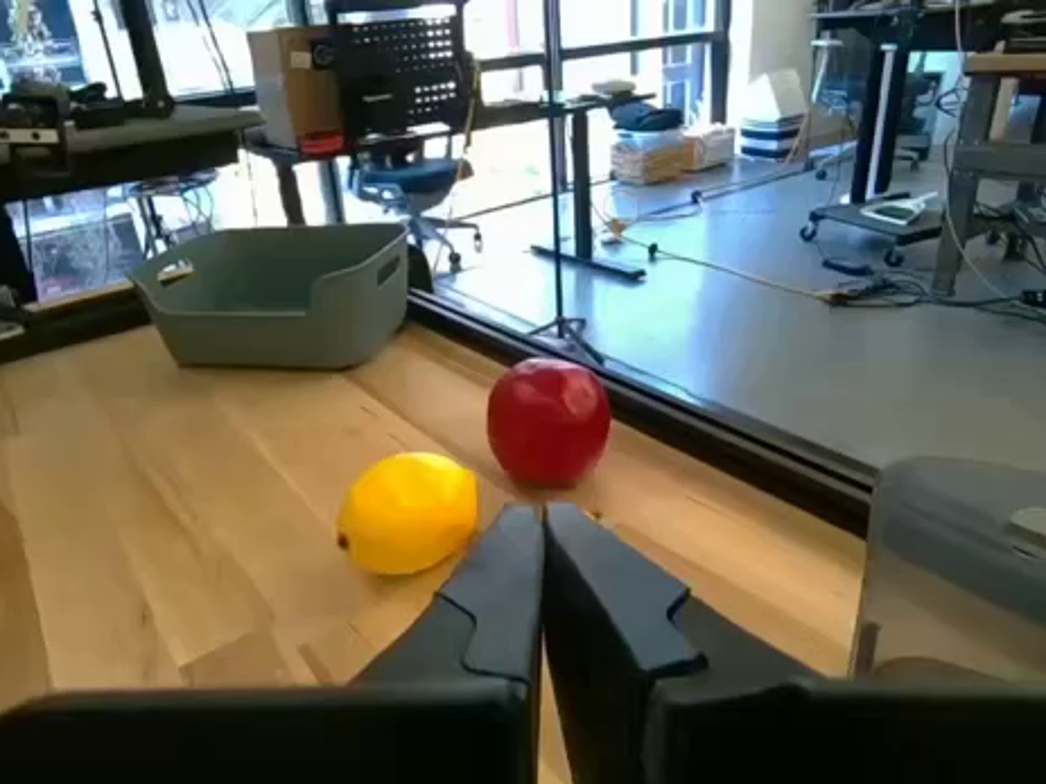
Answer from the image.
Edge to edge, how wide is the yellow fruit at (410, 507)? 6.1 centimetres.
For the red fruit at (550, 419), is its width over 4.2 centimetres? Yep.
